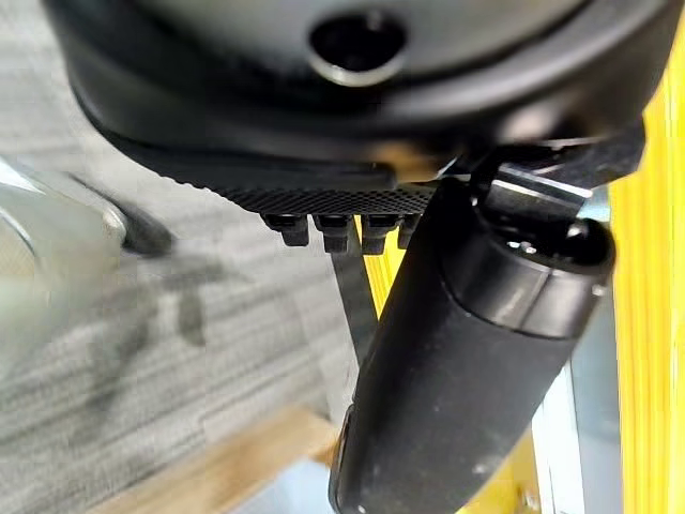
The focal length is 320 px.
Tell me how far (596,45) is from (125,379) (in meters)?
0.679

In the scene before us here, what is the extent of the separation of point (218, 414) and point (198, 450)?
6.4cm

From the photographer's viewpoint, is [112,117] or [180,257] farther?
[180,257]

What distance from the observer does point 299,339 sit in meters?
0.719

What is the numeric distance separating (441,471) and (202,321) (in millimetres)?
613

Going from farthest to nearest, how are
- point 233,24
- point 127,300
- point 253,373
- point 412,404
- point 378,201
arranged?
point 253,373, point 127,300, point 378,201, point 412,404, point 233,24

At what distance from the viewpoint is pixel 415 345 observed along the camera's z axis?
64mm

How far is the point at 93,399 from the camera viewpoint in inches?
20.17

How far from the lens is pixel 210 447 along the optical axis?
1.883 feet

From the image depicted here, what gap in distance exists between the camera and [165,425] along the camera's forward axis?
56.7 cm

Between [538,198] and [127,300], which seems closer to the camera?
[538,198]

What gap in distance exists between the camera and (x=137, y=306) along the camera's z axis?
1.784 ft

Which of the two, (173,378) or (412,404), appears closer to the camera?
(412,404)

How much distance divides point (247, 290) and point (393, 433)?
62.1 centimetres

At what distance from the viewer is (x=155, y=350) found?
560 millimetres

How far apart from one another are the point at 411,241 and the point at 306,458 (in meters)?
0.513

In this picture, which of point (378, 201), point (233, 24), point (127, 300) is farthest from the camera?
point (127, 300)

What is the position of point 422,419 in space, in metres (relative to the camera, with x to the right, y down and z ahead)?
(0.014, 0.032, 0.070)

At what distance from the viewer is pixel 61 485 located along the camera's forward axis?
1.600ft

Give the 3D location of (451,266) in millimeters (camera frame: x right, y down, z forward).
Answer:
(16, -1, 57)

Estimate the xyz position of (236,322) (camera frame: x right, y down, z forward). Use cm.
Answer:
(-24.0, 10.3, 63.8)

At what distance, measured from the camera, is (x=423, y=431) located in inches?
2.80

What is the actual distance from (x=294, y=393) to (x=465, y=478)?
691 millimetres
